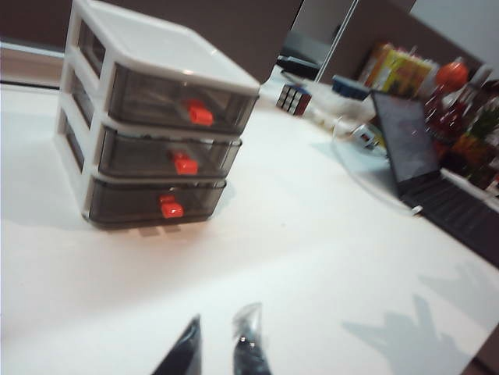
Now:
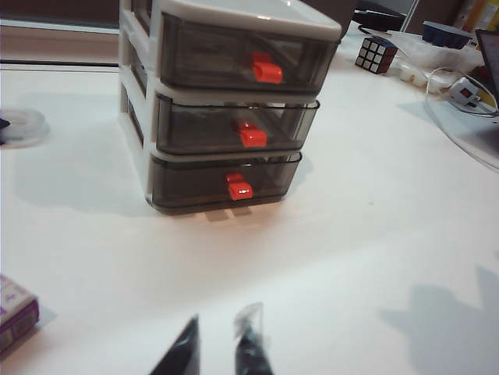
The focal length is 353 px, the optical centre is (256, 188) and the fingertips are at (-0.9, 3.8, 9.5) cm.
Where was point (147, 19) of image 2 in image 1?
[94, 57]
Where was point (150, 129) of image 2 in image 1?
[92, 153]
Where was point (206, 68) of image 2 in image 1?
[148, 108]
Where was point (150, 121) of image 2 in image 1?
[94, 147]
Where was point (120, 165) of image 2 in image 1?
[55, 183]
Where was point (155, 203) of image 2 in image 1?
[92, 219]
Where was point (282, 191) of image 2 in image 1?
[208, 212]
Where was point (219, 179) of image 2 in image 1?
[153, 200]
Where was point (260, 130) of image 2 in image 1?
[192, 160]
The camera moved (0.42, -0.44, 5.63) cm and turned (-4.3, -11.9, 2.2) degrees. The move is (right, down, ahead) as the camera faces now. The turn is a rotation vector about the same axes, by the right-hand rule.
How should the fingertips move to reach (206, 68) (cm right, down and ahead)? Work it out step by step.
In image 1: (148, 108)
Lens distortion: small
With the camera's turn undone = (148, 108) rotated by (4.3, 11.9, -2.2) degrees = (220, 86)
Parallax in y = 86 − 68 = 18 px
Pixels from centre = 86 − 188 = -102 px
Depth = (focal length × move down − pixels from centre × move ahead) / parallax = (353 × (-0.44) − (-102) × 5.63) / 18 = (-155.32 − (-574.26)) / 18 = 418.94 / 18 = 23.3 cm
Right of the camera = (x − centre x) × depth / focal length = (206 − 256) × 23.3 / 353 = -3.3 cm
Down from the camera = (y − centre y) × depth / focal length = (68 − 188) × 23.3 / 353 = -7.9 cm
From the fingertips = (right, down, depth) − fingertips = (-3.3, -7.9, 23.3) − (-0.9, 3.8, 9.5) = (-2.4, -11.7, 13.8) cm
Would closing now pinch that exact spot? no
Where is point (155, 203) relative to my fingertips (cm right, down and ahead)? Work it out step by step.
In image 1: (92, 219)
Lens distortion: small
With the camera's turn undone = (92, 219) rotated by (4.3, 11.9, -2.2) degrees = (176, 196)
Parallax in x = 176 − 155 = 21 px
Pixels from centre = 176 − 256 = -80 px
Depth = (focal length × move right − pixels from centre × move ahead) / parallax = (353 × 0.42 − (-80) × 5.63) / 21 = (148.26 − (-450.4)) / 21 = 598.66 / 21 = 28.5 cm
Right of the camera = (x − centre x) × depth / focal length = (155 − 256) × 28.5 / 353 = -8.2 cm
Down from the camera = (y − centre y) × depth / focal length = (203 − 188) × 28.5 / 353 = 1.2 cm
From the fingertips = (right, down, depth) − fingertips = (-8.2, 1.2, 28.5) − (-0.9, 3.8, 9.5) = (-7.3, -2.6, 19.0) cm
Would closing now pinch that exact spot? no
